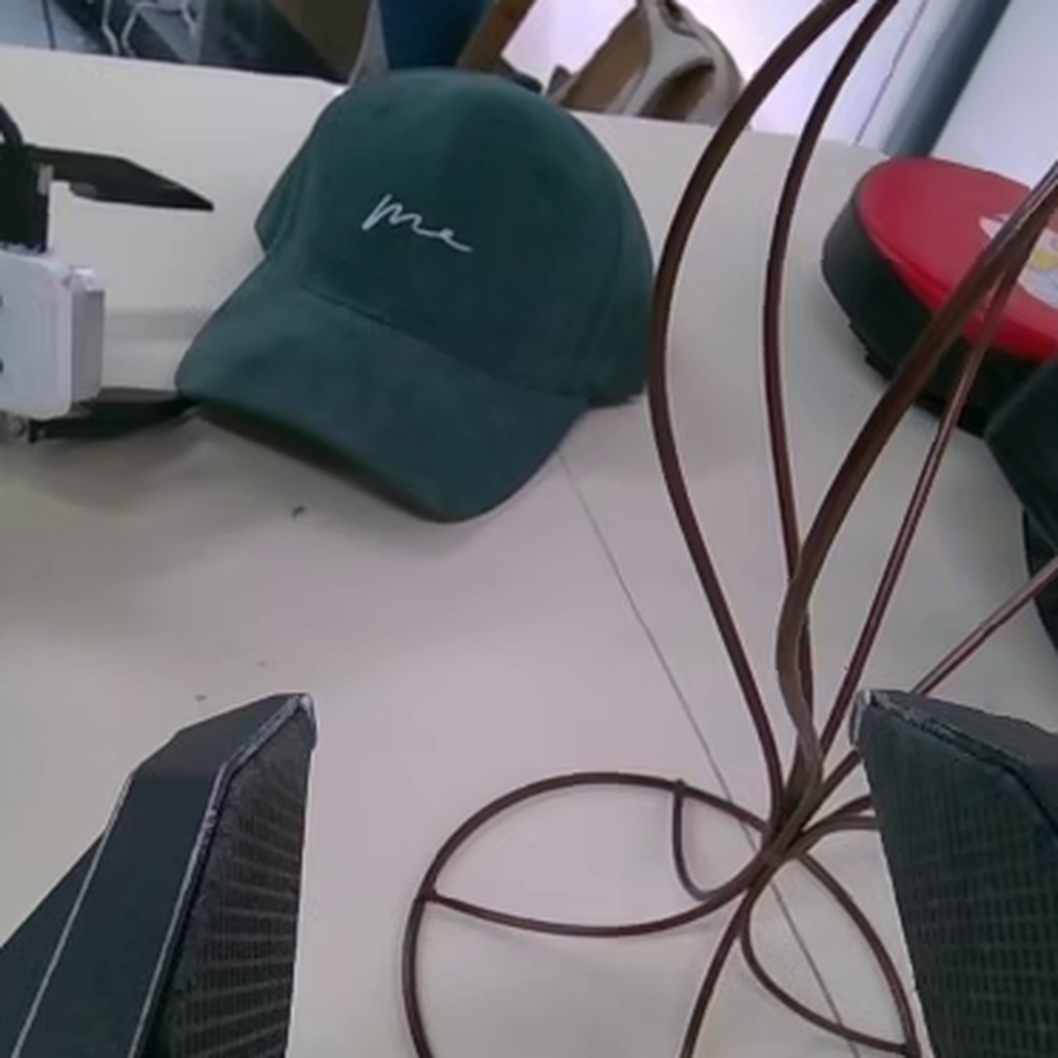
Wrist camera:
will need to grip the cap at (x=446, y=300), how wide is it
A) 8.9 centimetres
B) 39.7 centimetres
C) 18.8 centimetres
C
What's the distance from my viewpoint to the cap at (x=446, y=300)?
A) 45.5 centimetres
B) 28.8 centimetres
A
